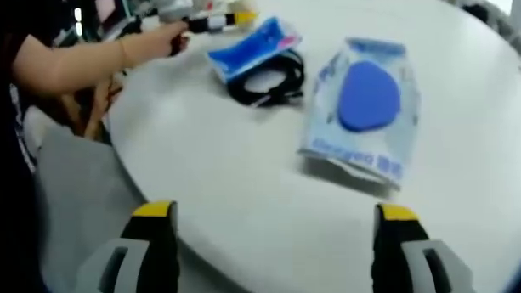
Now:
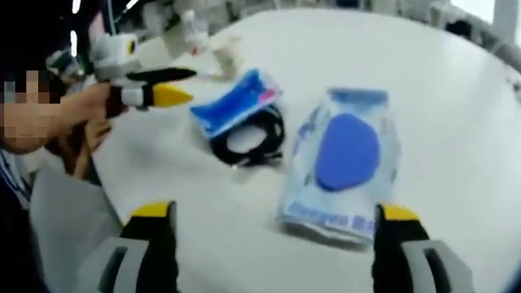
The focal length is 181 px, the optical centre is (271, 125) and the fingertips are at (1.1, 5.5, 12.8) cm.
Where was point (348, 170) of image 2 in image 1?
[371, 111]
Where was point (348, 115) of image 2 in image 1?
[367, 63]
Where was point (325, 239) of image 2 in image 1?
[348, 179]
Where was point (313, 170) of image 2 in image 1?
[335, 110]
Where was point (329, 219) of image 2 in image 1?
[353, 156]
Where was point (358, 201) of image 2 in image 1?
[381, 141]
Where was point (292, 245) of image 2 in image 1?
[314, 185]
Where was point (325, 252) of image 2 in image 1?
[346, 194]
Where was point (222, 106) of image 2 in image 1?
[240, 50]
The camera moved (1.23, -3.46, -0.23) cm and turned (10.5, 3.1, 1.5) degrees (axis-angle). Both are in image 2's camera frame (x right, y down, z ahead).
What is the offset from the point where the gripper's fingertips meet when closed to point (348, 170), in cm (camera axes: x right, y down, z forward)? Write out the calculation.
Same point in image 1: (371, 111)
Lens distortion: too large to triangulate
Estimated depth ≈ 18.0 cm
Right of the camera ≈ 8.4 cm
Down from the camera ≈ 4.9 cm
Offset = (right, down, depth) - fingertips = (8.4, 4.9, 18.0) - (1.1, 5.5, 12.8) = (7.3, -0.6, 5.2) cm
Would closing now pinch that exact spot? no
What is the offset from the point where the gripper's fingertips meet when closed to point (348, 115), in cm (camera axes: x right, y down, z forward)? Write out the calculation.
Same point in image 1: (367, 63)
Lens distortion: too large to triangulate
Estimated depth ≈ 23.2 cm
Right of the camera ≈ 10.4 cm
Down from the camera ≈ -1.3 cm
Offset = (right, down, depth) - fingertips = (10.4, -1.3, 23.2) - (1.1, 5.5, 12.8) = (9.3, -6.8, 10.4) cm
Would closing now pinch that exact spot? no
